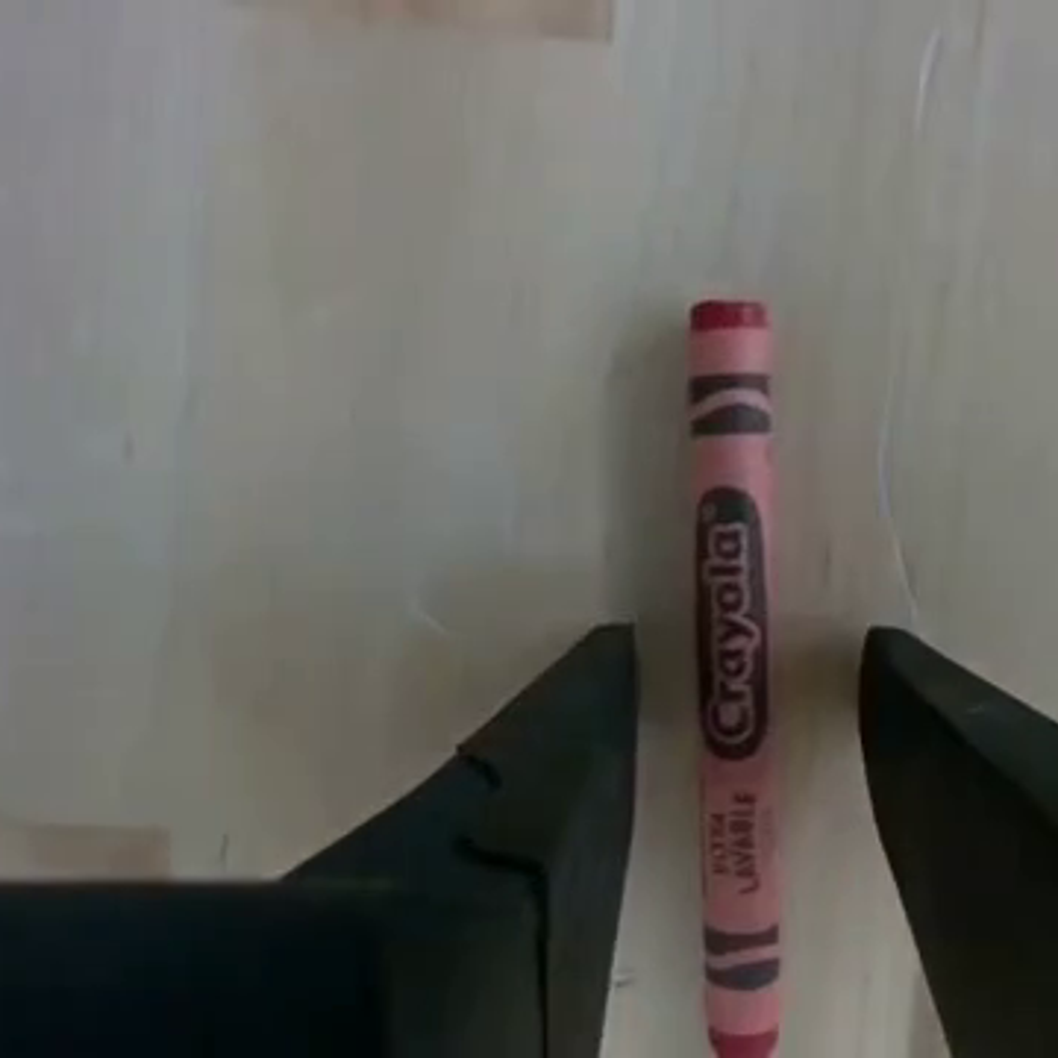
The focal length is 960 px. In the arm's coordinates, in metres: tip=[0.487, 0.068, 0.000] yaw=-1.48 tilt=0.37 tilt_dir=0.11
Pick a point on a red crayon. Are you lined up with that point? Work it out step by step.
Red crayon: pixel (724, 589)
Spot straight below the gripper: (765, 686)
Gap right in the picture: about -0.005 m
Gap up in the picture: about 0.011 m
Picture right, in the arm's axes = (cos(yaw), sin(yaw)) = (cos(-1.48), sin(-1.48)) = (0.091, -0.996)
Picture up, in the arm's axes = (-sin(yaw), cos(yaw)) = (0.996, 0.091)
Move = gap right * picture right + gap up * picture up = -0.005 * (0.091, -0.996) + 0.011 * (0.996, 0.091) = (0.011, 0.006) m
Goal = tip + move = (0.487, 0.068) + (0.011, 0.006) = (0.498, 0.074) m
Length of the move = sqrt(0.011^2 + 0.006^2) = 0.013 m
Lined up (within 0.02 m)? 0.013 < 0.02, so yes
